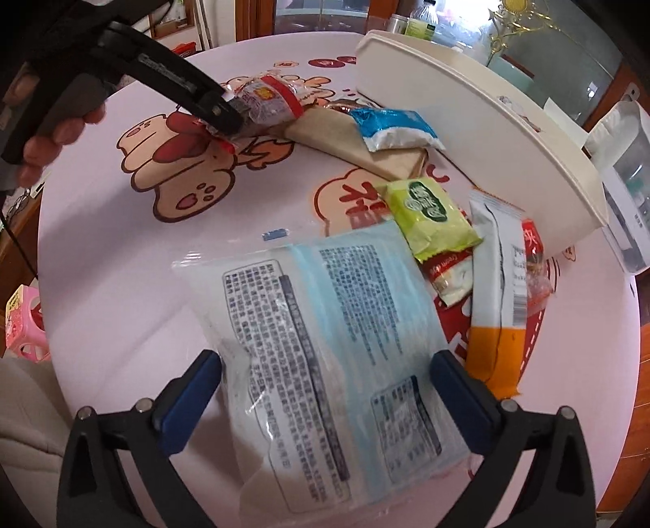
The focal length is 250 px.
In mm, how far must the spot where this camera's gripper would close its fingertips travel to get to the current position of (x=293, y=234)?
69

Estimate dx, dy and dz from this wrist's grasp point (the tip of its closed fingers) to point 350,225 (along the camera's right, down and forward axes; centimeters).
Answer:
(1.5, -7.1, 2.5)

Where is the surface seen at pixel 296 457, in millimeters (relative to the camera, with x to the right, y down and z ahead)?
(-11, 65, 73)

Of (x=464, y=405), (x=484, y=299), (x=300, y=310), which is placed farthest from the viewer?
(x=484, y=299)

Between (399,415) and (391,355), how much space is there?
27 mm

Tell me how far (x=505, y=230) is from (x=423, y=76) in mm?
161

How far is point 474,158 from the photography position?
0.566ft

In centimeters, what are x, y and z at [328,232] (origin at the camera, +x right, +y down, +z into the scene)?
(0.2, -2.9, 15.0)

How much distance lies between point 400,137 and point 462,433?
0.187 metres

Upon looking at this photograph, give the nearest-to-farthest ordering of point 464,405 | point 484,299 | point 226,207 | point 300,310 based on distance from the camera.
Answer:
point 464,405
point 300,310
point 484,299
point 226,207

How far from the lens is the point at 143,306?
0.117m

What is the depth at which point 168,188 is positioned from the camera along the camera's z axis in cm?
15.2

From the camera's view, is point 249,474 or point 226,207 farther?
point 226,207

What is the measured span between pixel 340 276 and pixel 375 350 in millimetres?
34

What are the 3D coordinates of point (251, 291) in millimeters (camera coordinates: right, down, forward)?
(-30, 5, 96)

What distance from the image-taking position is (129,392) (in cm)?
9.7

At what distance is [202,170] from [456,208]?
7.18 inches

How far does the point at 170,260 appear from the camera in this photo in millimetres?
131

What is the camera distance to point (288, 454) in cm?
7.4

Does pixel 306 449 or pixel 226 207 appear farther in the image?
pixel 226 207

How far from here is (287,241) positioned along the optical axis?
0.473ft

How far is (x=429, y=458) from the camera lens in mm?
83

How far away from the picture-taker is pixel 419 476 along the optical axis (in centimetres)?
7.9

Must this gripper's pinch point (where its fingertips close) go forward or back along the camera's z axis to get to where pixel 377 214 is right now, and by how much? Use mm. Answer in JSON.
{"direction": "forward", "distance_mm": 32}

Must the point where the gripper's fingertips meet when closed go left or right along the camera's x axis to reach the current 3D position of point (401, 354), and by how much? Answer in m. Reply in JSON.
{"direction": "right", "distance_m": 0.032}

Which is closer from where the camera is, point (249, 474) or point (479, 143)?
point (249, 474)
